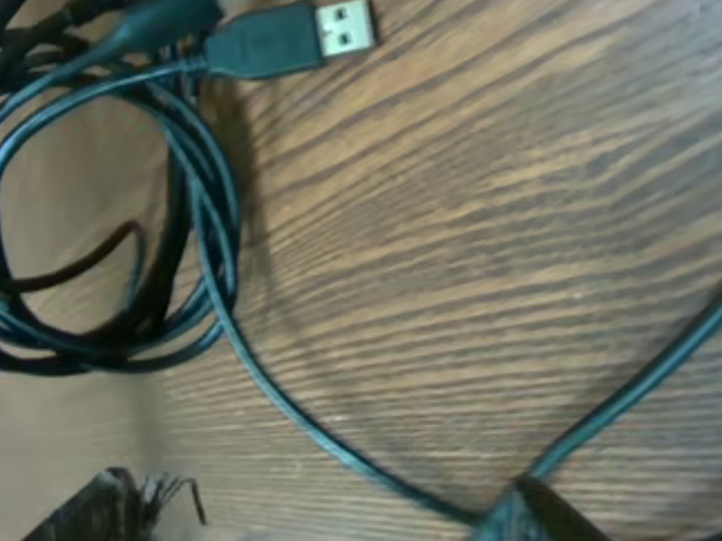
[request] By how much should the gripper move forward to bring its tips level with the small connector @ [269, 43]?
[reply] 0.120 metres
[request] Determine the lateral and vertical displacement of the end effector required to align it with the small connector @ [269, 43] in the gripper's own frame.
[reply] left: 0.018 metres, then up: 0.041 metres
